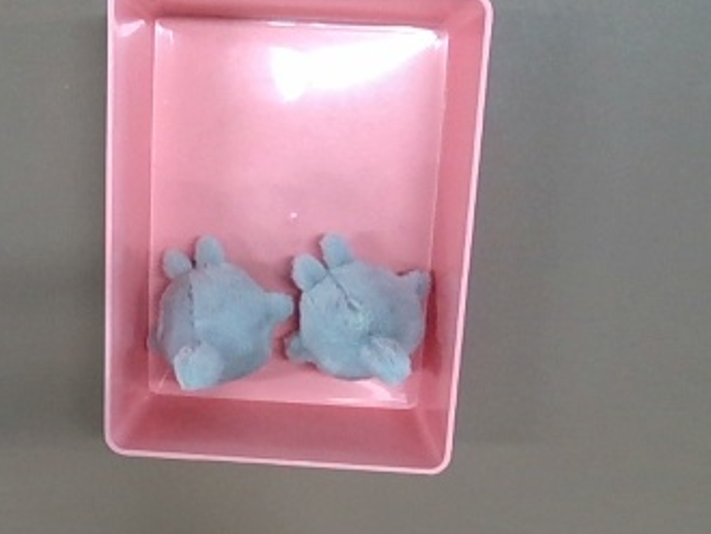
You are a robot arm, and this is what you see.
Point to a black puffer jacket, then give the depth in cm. not in the image
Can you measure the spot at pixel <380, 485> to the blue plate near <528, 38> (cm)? not found
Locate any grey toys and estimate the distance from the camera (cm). <354, 315>, 60.6 centimetres
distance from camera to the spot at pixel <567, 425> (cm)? 68.5
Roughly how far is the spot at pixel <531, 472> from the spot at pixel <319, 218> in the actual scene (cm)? 27.0
